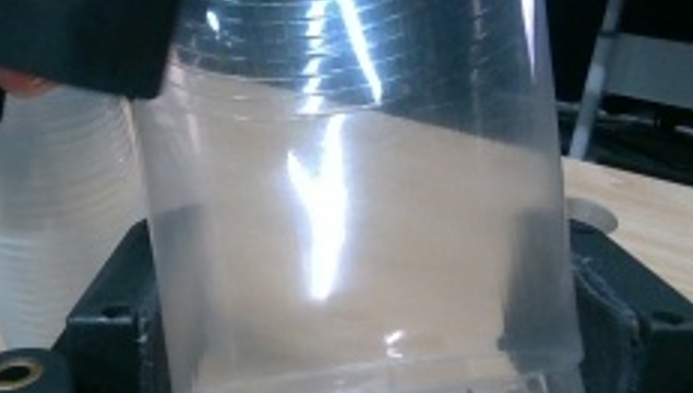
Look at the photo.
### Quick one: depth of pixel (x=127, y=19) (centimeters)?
6.1 cm

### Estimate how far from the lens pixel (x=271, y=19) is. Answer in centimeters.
7.2 cm

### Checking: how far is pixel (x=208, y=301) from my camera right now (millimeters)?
71 mm

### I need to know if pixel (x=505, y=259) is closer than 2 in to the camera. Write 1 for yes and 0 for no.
0

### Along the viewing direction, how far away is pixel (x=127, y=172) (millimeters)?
239 mm

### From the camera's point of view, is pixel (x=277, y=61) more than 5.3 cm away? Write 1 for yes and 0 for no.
1

